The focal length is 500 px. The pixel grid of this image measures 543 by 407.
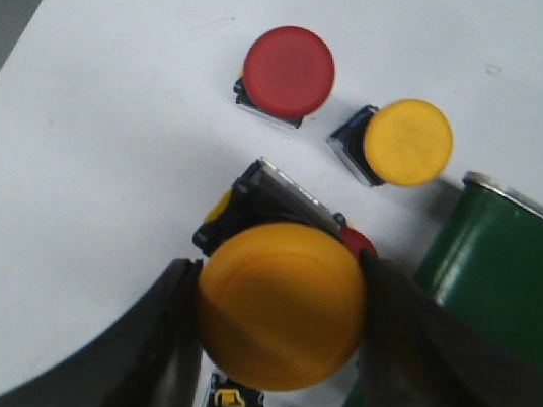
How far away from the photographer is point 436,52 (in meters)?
0.28

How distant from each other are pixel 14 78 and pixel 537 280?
277 mm

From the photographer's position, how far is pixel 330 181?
28.4 centimetres

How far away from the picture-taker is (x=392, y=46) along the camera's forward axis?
0.915ft

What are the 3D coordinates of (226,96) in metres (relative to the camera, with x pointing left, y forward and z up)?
(0.025, 0.275, 0.060)

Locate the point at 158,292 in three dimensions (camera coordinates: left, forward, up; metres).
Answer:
(0.023, 0.103, -0.018)

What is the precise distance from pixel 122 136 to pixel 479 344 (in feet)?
0.76

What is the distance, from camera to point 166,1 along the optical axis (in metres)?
0.27

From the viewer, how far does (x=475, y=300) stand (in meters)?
0.22

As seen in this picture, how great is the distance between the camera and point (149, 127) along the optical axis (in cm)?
27.3

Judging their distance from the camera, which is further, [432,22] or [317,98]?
[432,22]

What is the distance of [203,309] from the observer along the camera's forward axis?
0.11m

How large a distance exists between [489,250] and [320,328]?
139mm

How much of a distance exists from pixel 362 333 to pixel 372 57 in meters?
0.20

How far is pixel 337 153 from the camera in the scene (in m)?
0.28

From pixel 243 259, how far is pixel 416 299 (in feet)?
0.12

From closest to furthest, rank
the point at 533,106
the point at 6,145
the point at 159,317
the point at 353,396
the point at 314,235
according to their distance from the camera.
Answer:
the point at 159,317
the point at 314,235
the point at 353,396
the point at 6,145
the point at 533,106

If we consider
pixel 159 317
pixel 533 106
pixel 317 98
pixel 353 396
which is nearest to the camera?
pixel 159 317

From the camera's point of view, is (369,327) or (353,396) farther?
(353,396)

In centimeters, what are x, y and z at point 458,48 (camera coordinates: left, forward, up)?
(-10.7, 28.2, 8.9)

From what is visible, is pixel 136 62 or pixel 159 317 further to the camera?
pixel 136 62

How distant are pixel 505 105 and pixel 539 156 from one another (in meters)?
0.04

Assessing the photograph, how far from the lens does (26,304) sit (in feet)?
0.91
